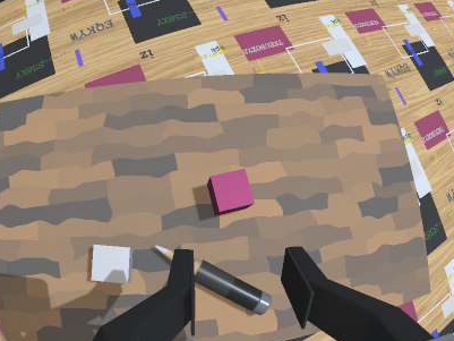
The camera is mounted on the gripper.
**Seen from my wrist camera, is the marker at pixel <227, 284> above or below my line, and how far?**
down: 2.3 inches

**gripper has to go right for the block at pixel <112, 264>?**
nope

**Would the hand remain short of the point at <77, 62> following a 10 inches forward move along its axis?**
nope

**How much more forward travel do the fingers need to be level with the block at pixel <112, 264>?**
2.9 inches

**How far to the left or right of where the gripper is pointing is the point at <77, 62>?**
left: 5.1 inches

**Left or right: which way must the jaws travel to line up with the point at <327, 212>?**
right

